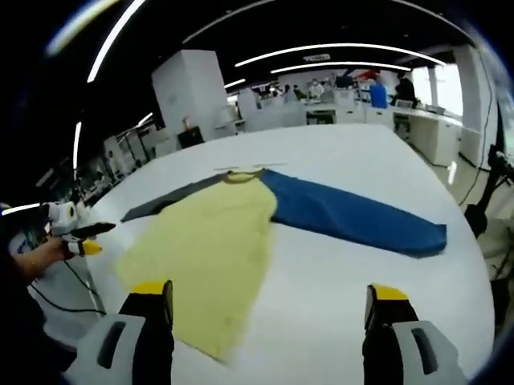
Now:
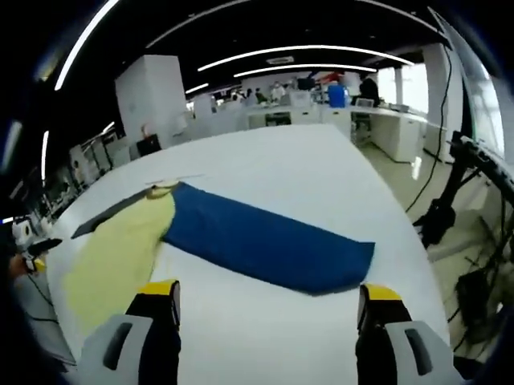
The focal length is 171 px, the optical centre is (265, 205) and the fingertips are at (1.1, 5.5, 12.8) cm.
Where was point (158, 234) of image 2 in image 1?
[264, 215]
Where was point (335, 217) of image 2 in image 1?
[408, 203]
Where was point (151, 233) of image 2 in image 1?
[252, 214]
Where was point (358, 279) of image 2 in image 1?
[439, 249]
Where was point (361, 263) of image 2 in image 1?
[439, 239]
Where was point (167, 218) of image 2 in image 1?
[268, 200]
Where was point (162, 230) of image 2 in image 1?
[269, 211]
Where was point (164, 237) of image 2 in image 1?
[274, 217]
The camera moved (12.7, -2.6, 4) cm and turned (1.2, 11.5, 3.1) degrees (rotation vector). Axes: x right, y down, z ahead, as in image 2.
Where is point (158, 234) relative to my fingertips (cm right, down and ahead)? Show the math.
In image 1: (264, 215)
Lens distortion: too large to triangulate
Depth by eye ≈ 25.5 cm
Right of the camera ≈ -18.8 cm
Down from the camera ≈ 5.1 cm
From the fingertips = (right, down, depth) − fingertips = (-18.8, 5.1, 25.5) − (1.1, 5.5, 12.8) = (-19.9, -0.4, 12.7) cm
Would closing now pinch that exact spot? no
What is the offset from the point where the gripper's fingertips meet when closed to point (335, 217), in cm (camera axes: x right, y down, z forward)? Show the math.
In image 1: (408, 203)
Lens distortion: too large to triangulate
Depth by eye ≈ 24.8 cm
Right of the camera ≈ 10.7 cm
Down from the camera ≈ 1.9 cm
From the fingertips = (right, down, depth) − fingertips = (10.7, 1.9, 24.8) − (1.1, 5.5, 12.8) = (9.6, -3.6, 12.0) cm
Would closing now pinch that exact spot? no
